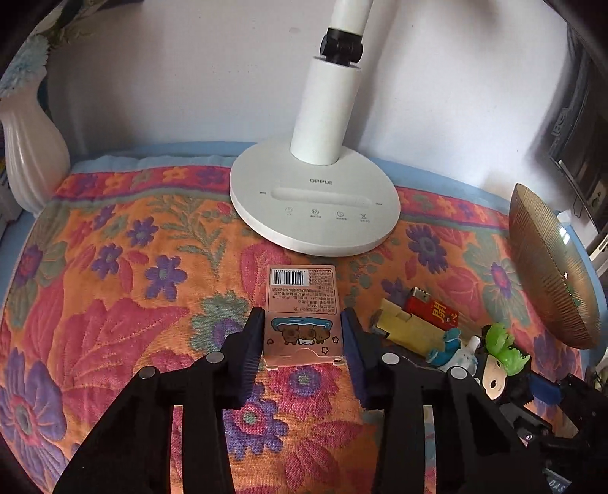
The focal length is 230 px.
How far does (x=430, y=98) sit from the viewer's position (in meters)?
0.23

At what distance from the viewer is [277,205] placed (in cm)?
17.2

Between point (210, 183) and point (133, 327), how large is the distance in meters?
0.14

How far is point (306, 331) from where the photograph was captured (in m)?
0.11

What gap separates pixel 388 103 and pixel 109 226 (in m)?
0.33

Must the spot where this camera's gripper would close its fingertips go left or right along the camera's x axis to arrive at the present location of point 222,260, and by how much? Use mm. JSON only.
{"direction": "left", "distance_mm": 52}

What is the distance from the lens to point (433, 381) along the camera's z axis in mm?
64

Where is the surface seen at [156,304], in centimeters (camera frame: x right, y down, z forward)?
(-8.9, 3.1, 12.1)

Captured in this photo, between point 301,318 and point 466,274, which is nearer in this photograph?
point 301,318

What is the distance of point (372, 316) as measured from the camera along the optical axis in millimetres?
145

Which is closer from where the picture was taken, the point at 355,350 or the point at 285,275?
the point at 355,350

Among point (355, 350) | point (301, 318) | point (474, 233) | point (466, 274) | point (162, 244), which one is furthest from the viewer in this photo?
point (474, 233)

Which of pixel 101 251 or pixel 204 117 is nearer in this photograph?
pixel 101 251

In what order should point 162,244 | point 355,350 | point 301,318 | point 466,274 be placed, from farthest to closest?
point 466,274 > point 162,244 > point 301,318 > point 355,350

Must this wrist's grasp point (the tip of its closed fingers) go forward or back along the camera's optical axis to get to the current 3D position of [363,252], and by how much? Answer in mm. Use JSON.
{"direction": "forward", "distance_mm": 42}

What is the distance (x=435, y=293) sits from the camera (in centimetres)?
16.6

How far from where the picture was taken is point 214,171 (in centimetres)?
20.0

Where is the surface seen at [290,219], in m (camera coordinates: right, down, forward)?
(-0.008, -0.024, 0.165)

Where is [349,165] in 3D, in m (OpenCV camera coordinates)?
(0.049, -0.091, 0.224)

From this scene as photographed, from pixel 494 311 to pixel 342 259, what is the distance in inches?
6.54

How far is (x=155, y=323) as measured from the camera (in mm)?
114

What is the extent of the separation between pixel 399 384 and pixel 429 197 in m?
0.25

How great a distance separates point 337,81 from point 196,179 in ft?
0.48

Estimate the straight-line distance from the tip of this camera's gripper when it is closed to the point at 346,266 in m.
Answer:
0.06

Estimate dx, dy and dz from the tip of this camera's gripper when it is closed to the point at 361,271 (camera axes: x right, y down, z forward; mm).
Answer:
(44, -22, 36)

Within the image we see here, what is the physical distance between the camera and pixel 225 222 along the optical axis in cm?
16.9

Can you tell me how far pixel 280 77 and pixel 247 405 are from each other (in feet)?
0.97
